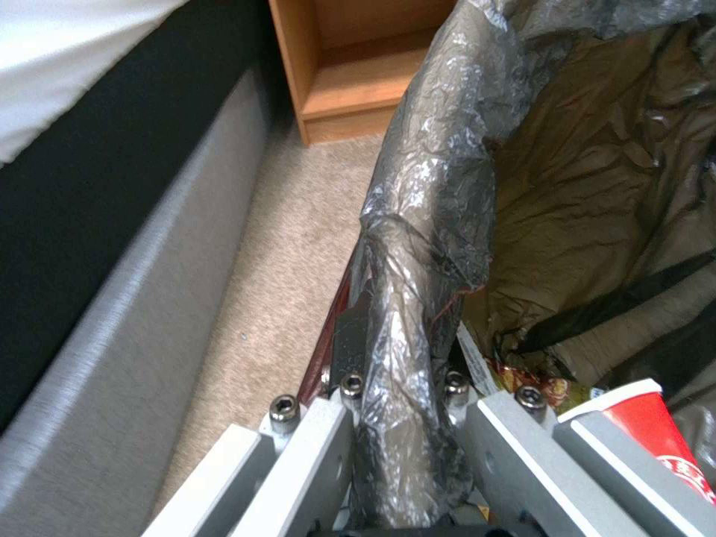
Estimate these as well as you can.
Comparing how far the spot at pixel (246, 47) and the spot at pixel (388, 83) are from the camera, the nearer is the spot at pixel (246, 47).
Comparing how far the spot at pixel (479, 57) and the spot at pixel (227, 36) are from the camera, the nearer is the spot at pixel (479, 57).
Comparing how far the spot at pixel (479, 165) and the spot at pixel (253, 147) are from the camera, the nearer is the spot at pixel (479, 165).
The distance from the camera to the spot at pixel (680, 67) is 177 mm.
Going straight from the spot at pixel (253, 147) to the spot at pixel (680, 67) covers 718 mm.
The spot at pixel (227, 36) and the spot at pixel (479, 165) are 639 mm apart.
